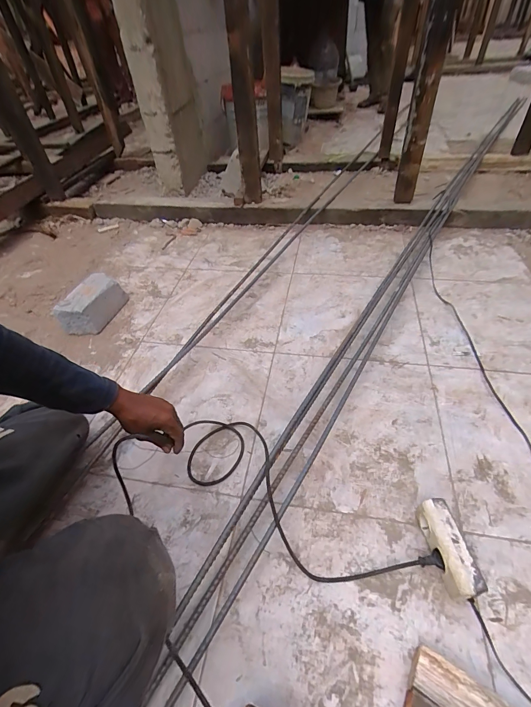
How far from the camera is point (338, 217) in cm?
146.6

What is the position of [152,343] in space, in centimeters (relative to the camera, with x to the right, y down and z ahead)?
(-33.6, -3.0, 101.4)

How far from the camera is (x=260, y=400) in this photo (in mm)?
832

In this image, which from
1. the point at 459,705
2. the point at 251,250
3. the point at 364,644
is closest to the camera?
the point at 459,705

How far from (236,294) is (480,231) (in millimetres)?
1014

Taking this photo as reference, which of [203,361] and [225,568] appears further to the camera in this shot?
[203,361]

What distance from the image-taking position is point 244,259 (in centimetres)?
132.6

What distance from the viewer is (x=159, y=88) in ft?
4.879

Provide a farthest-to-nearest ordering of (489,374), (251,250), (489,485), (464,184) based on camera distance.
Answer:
1. (464,184)
2. (251,250)
3. (489,374)
4. (489,485)

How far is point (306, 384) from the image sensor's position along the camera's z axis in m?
0.851

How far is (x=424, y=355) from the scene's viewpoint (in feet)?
2.960

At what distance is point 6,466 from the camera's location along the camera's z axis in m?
0.527

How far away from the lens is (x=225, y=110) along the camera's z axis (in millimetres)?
2098

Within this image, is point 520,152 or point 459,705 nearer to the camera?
point 459,705

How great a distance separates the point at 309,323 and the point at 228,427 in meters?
0.423

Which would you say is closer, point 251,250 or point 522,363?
point 522,363

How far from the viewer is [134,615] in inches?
10.01

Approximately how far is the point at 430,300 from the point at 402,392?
38.8 centimetres

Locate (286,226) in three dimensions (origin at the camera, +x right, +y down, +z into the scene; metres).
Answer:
(0.093, -0.562, 1.502)

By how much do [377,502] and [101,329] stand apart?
919 millimetres

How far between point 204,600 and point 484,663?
40.9 cm

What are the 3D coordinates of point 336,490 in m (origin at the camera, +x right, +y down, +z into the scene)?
(0.139, 0.269, 0.664)

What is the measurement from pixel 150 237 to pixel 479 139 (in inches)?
84.38
